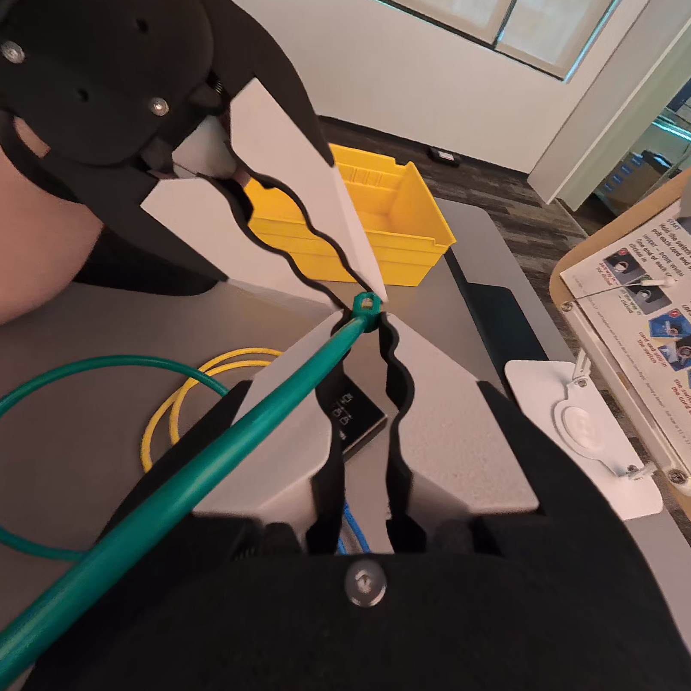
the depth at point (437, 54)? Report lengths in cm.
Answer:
Looks like 236.4 centimetres.
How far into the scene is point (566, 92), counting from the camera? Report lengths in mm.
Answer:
I'd estimate 2628 millimetres.
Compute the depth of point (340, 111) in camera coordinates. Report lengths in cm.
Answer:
About 258.6 centimetres from the camera.
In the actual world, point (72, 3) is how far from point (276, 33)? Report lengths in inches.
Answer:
About 110.0 inches, straight-line.
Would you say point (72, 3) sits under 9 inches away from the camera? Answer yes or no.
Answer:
yes
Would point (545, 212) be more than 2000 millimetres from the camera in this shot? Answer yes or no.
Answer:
yes
